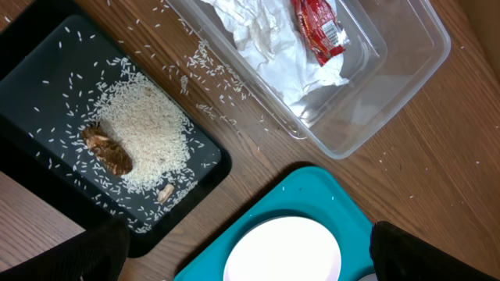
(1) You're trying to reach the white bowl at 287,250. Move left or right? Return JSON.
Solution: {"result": "right"}
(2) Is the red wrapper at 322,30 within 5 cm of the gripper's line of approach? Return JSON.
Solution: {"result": false}
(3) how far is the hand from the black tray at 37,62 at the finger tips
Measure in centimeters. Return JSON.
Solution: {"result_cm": 33.3}
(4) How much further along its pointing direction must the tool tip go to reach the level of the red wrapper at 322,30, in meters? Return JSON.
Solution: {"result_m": 0.281}
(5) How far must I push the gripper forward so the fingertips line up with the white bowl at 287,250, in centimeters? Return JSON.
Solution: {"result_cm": 21.0}
